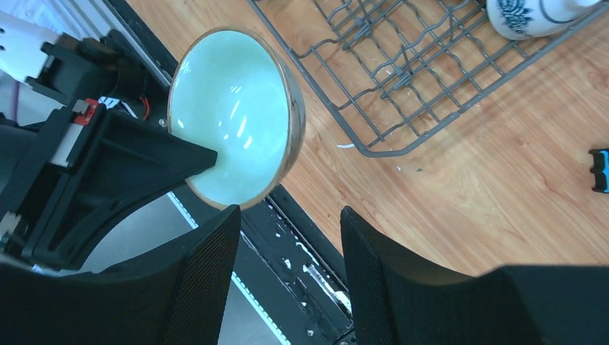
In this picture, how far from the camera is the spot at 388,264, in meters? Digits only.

0.078

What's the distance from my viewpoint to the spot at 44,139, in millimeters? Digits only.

176

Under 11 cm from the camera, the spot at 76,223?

no

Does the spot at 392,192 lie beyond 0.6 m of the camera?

no

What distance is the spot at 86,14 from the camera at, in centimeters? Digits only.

53.7

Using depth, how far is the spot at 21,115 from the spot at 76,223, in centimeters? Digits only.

48.9

